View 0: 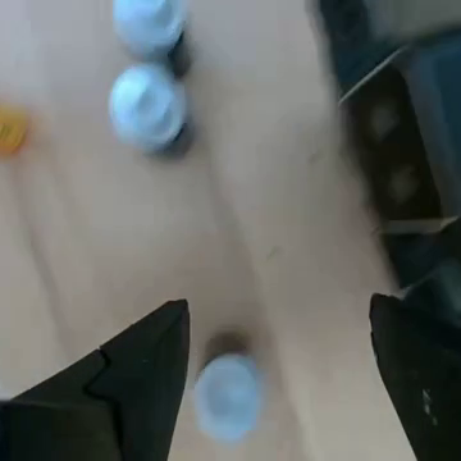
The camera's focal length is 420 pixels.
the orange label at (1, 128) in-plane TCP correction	81mm left / 43mm up
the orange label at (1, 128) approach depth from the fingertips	30mm
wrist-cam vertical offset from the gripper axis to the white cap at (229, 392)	14mm down
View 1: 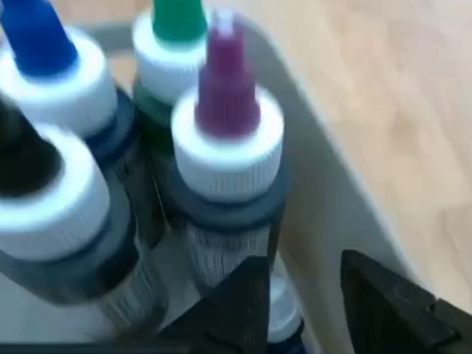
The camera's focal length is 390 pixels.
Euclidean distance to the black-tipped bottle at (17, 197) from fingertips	72mm
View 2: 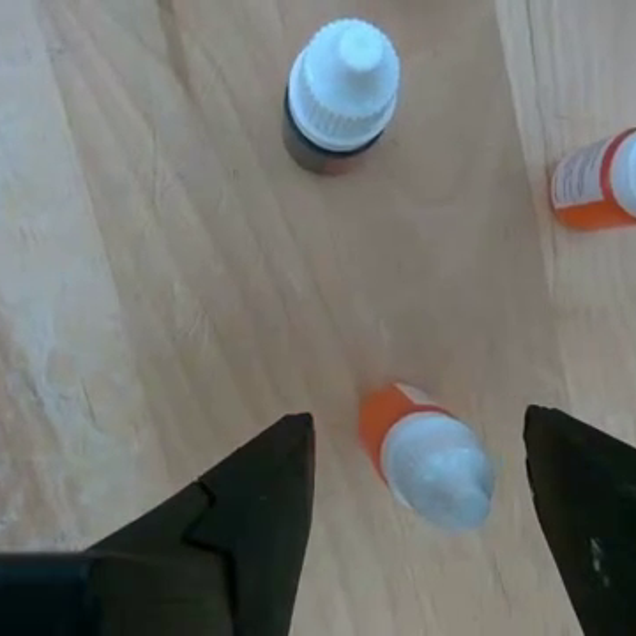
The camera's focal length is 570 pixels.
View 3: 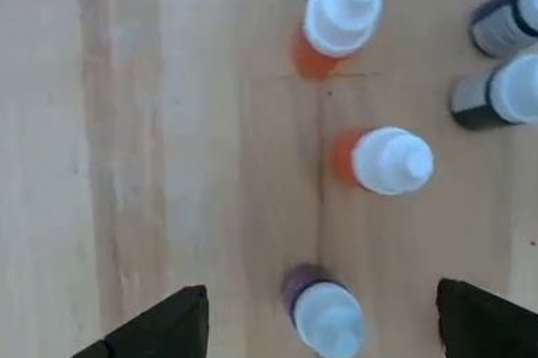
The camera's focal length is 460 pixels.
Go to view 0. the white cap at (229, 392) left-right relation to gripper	left
